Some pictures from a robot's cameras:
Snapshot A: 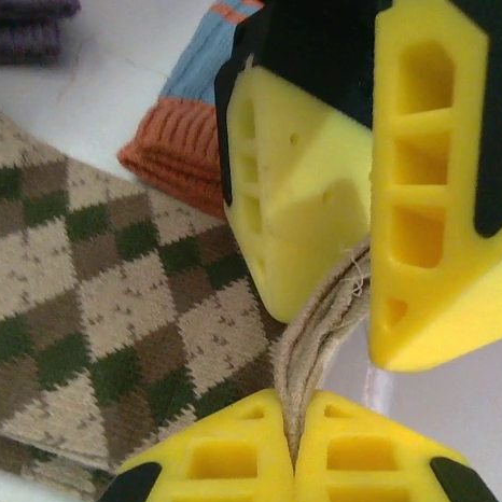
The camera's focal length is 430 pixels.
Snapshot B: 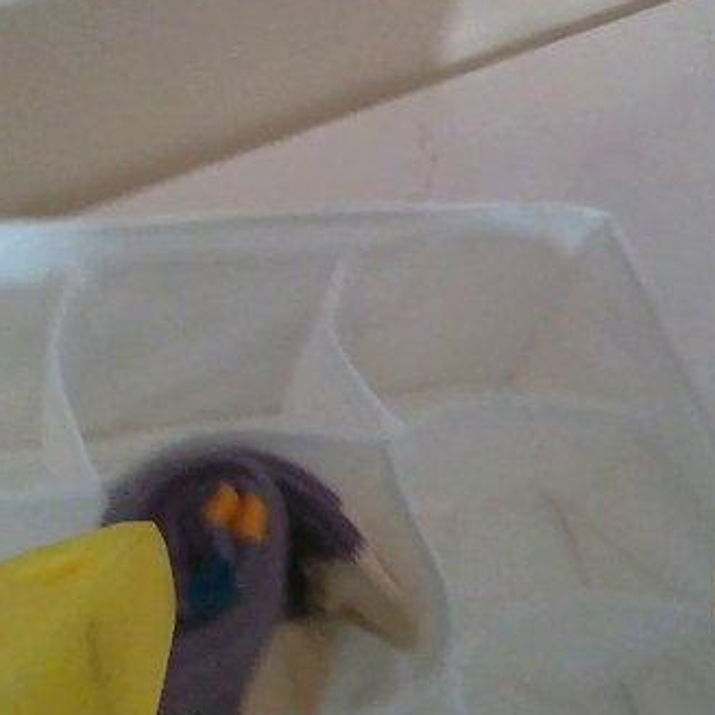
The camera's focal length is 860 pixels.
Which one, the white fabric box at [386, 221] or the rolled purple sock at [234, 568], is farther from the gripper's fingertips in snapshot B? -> The white fabric box
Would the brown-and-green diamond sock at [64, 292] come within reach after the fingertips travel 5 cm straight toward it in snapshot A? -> No
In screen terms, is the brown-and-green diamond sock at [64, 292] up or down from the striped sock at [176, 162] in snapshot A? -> Down
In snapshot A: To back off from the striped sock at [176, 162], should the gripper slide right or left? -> Right
